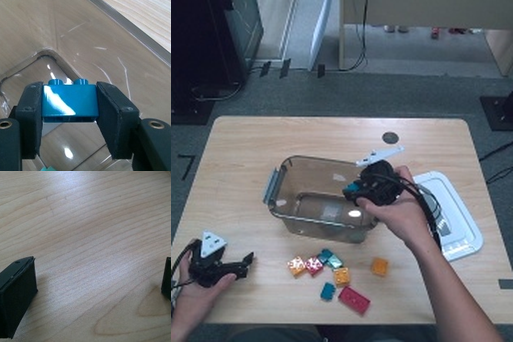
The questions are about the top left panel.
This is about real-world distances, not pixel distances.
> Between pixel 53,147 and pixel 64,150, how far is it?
About 14 millimeters
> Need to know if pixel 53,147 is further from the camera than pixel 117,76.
No
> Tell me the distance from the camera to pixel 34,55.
About 284 millimeters
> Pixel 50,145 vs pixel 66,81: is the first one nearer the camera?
Yes
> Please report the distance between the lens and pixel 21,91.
About 255 millimeters
